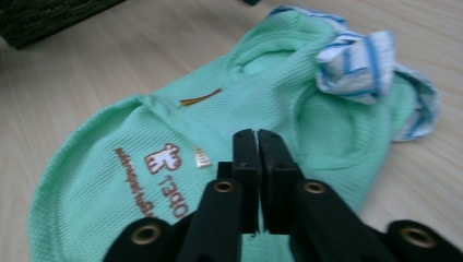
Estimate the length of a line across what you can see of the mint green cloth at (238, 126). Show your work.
True size ~ 24.1 cm
Edges: (48, 164), (414, 92)
Size in the image = sqrt((414 - 48)**2 + (164 - 92)**2) = 373 px
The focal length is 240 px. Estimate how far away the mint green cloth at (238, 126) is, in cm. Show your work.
Depth = focal length * true size / size in the image = 240 * 24.1 / 373 = 15.5 cm
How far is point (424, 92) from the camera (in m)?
0.143
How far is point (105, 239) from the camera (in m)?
0.125
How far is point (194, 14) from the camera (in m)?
0.252
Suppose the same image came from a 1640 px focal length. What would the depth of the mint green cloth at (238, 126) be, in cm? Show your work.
Depth = focal length * true size / size in the image = 1640 * 24.1 / 373 = 106.0 cm
